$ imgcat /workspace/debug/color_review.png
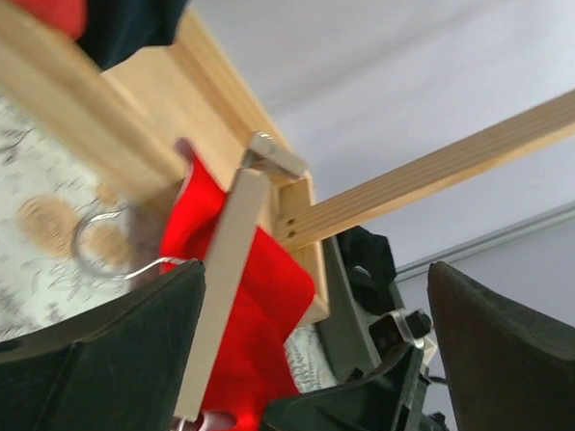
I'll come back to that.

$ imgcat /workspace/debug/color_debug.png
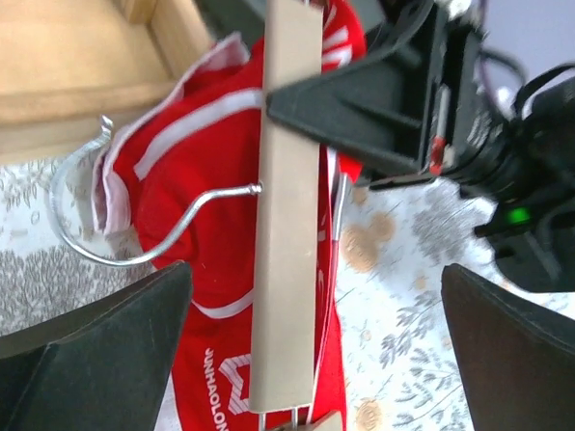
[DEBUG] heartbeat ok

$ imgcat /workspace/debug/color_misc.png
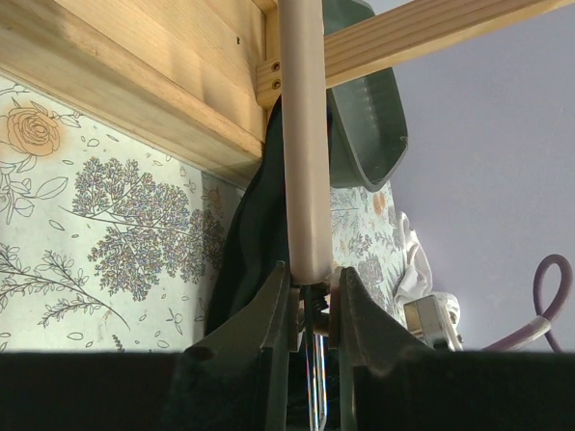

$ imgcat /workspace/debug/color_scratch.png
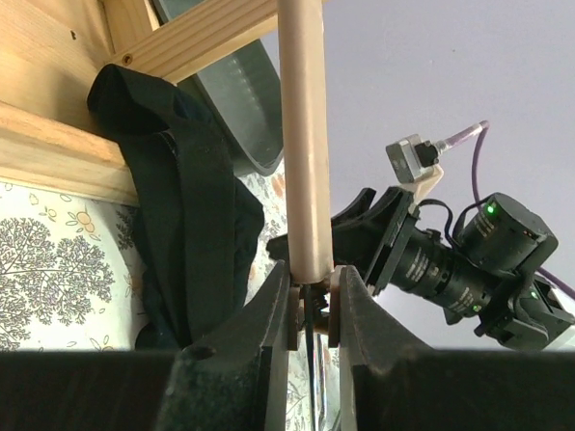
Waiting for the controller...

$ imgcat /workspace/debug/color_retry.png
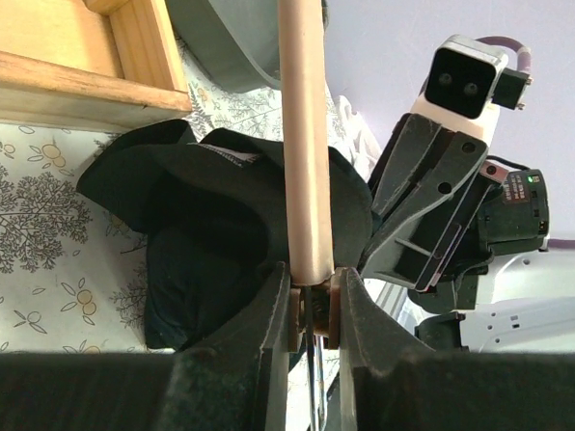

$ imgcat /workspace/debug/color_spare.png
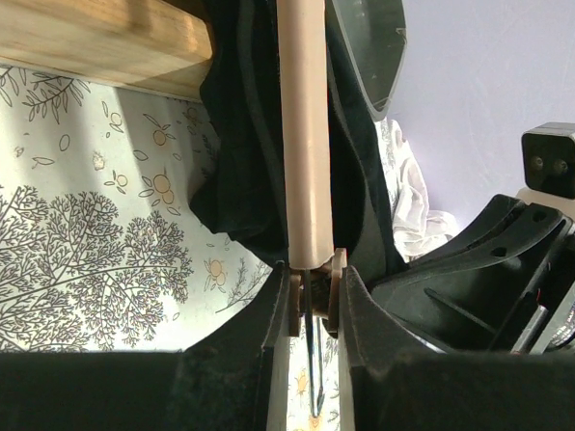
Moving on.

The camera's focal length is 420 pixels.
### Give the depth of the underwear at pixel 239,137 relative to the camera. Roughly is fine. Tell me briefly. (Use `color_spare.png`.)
8 inches.

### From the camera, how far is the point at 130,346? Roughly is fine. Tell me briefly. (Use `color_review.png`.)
Somewhere near 4 inches.

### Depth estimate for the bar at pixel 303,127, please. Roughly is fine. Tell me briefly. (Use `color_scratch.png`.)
5 inches from the camera.

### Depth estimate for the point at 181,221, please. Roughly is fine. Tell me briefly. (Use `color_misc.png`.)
Approximately 12 inches.

